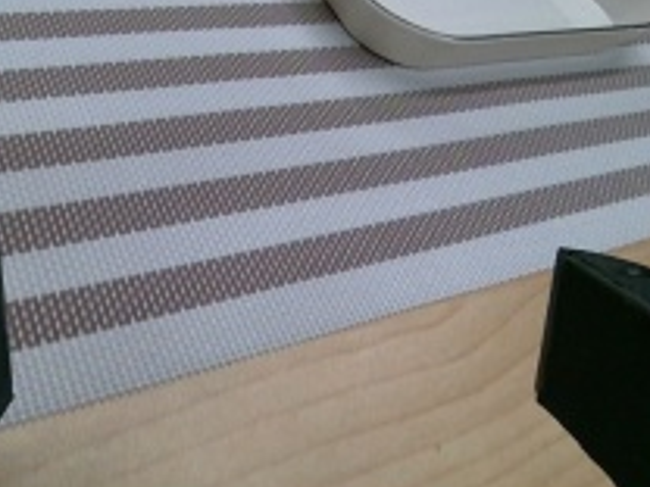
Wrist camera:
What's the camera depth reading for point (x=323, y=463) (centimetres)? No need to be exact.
about 14 cm
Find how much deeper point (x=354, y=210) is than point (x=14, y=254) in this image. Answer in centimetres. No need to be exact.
about 5 cm
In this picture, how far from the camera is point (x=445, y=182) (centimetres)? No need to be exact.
about 21 cm
